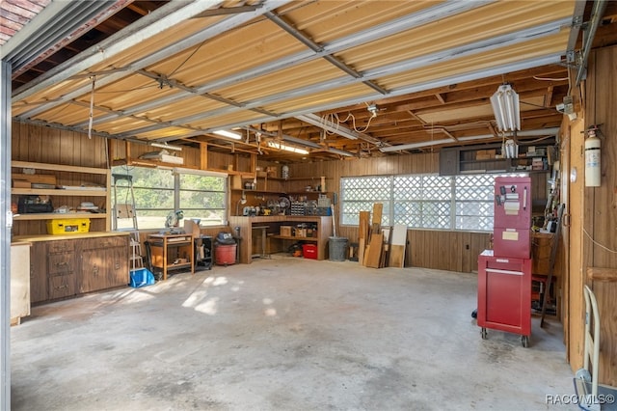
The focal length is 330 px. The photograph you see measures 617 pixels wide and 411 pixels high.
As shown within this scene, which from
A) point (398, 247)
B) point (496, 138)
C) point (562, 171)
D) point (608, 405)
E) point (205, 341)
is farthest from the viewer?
point (398, 247)

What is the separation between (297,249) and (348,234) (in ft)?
4.93

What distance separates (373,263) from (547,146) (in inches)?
162

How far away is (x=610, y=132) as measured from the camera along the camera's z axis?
2395 mm

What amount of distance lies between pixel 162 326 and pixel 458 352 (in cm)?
314

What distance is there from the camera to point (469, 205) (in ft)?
23.6

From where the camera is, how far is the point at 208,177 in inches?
313

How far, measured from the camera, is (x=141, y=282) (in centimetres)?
559

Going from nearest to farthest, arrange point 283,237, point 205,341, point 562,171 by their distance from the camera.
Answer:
point 205,341, point 562,171, point 283,237

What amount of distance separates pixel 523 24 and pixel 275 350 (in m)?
3.27

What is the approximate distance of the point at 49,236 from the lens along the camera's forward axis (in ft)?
15.3

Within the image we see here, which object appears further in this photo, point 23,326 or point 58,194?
point 58,194

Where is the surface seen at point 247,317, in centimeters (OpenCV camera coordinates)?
(-75, 138, 402)

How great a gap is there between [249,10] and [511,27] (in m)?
1.77

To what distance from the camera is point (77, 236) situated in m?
4.77

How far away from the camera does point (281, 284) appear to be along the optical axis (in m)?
5.78

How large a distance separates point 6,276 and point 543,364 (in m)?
4.16

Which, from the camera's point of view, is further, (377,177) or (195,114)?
(377,177)

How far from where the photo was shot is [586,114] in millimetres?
2473

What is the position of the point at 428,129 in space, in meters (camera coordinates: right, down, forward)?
(2.13, -1.35, 5.82)

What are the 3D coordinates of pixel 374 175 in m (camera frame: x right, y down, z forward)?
(1.69, -0.78, 8.39)

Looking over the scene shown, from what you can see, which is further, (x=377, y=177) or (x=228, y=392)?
(x=377, y=177)

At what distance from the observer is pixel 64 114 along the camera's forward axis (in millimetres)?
4371
